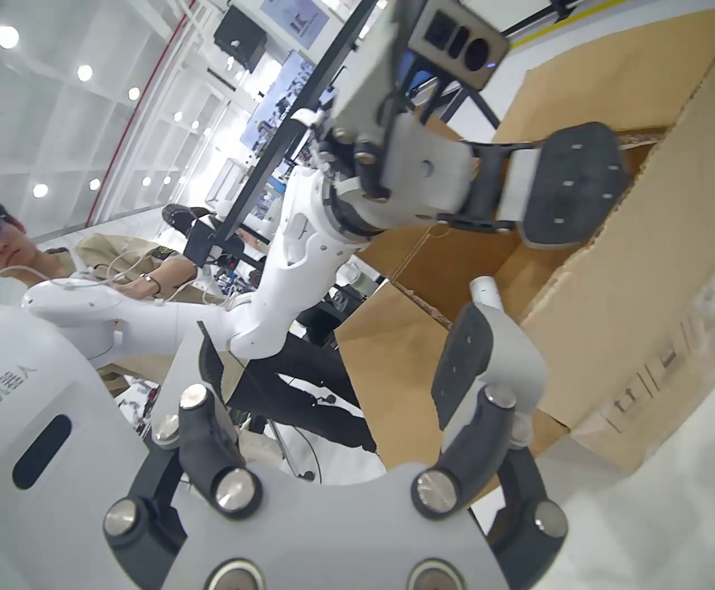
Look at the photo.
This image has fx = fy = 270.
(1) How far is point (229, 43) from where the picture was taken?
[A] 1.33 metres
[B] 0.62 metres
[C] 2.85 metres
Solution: C
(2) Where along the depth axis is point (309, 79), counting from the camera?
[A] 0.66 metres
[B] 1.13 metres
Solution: A
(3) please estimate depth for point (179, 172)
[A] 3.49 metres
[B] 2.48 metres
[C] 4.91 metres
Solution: C
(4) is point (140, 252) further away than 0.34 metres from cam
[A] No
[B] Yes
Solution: B
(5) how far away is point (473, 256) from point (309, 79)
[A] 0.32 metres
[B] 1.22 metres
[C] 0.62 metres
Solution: C
